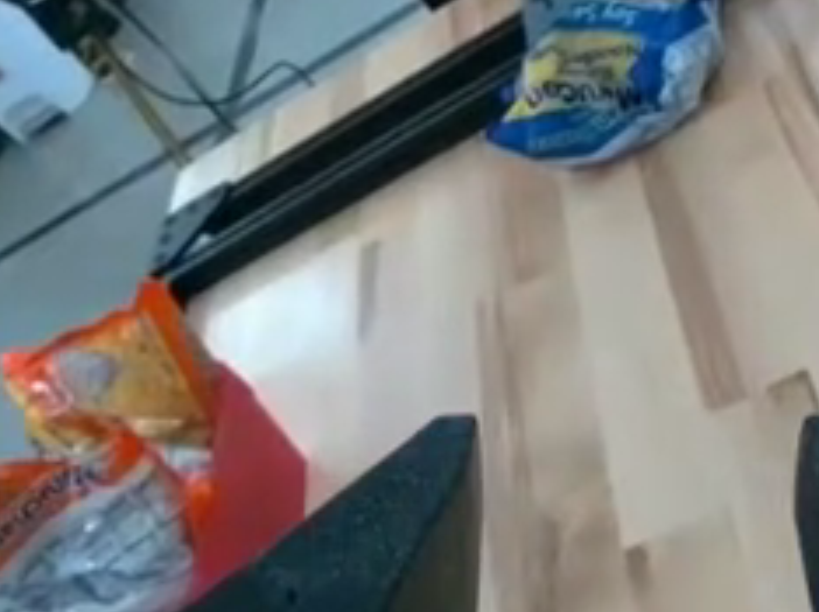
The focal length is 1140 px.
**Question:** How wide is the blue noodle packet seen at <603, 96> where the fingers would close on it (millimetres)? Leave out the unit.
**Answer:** 112

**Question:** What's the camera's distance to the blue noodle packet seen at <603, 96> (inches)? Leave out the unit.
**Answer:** 23.0

